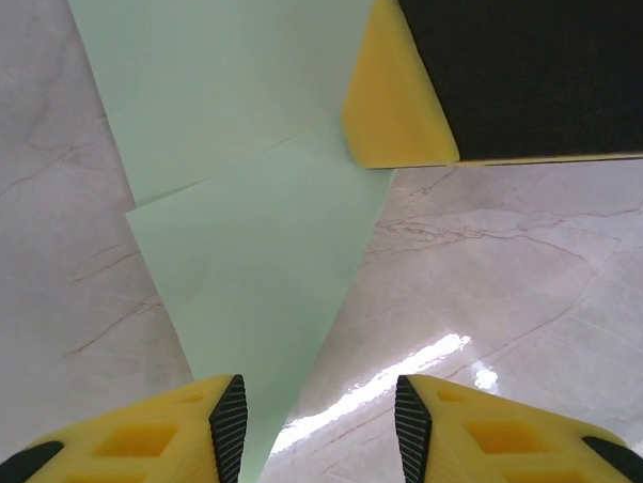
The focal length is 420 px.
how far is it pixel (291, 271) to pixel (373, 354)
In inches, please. 1.5 inches
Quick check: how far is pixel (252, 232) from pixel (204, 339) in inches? 1.4 inches
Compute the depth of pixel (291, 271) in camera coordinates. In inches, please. 5.3 inches
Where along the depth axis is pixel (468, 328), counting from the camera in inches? 5.8 inches
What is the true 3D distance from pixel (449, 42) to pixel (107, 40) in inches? 4.1 inches
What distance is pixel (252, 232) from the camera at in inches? 5.2 inches
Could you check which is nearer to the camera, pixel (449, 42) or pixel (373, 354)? pixel (449, 42)
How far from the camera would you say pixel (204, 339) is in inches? 5.0 inches
